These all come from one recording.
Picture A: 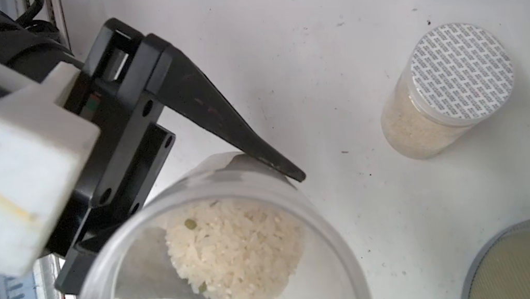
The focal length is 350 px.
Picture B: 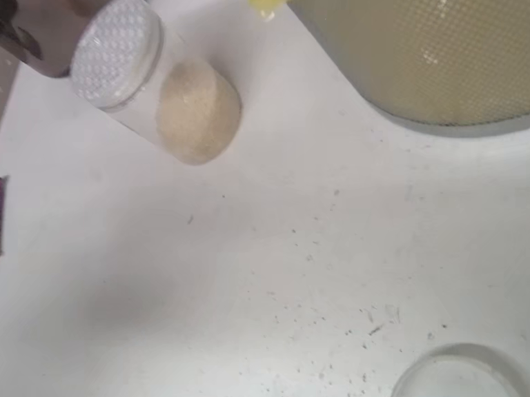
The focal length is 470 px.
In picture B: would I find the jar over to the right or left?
left
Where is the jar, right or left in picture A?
right
